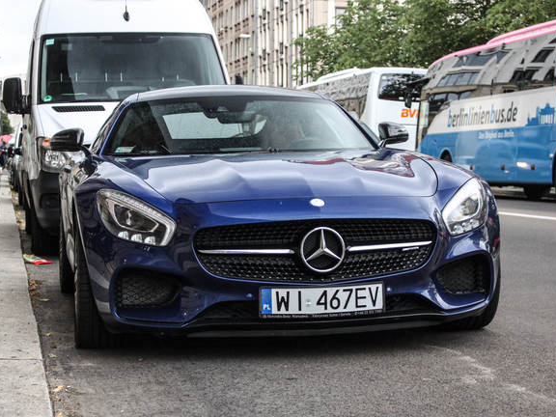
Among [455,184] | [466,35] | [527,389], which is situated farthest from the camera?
[466,35]

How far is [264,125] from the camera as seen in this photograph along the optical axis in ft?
19.2

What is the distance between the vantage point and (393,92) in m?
31.7

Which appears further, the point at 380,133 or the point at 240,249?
the point at 380,133

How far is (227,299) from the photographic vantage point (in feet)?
14.3

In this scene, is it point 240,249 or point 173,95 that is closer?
point 240,249

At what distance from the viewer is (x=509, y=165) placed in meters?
22.4

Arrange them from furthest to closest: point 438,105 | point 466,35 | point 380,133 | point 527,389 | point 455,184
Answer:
point 466,35 > point 438,105 > point 380,133 > point 455,184 > point 527,389

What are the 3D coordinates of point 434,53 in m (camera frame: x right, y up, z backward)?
(5.54, 5.47, -34.51)

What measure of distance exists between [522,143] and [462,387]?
1859 centimetres

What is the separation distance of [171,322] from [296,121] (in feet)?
6.43

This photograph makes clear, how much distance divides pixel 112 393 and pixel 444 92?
76.3 ft

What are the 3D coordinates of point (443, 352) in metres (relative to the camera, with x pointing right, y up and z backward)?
(0.79, -0.69, -4.64)

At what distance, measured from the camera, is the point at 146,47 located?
10569 mm

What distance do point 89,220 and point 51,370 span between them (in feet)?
2.40

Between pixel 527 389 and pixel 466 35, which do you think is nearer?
pixel 527 389

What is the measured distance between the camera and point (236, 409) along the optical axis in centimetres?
368

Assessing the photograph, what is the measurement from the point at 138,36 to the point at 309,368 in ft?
23.0

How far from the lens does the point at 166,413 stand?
12.0 feet

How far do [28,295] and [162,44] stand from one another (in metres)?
4.97

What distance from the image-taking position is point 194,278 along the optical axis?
14.3ft

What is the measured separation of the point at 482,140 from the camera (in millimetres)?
23858

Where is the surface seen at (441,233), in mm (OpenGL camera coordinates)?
(763, -115, -4559)
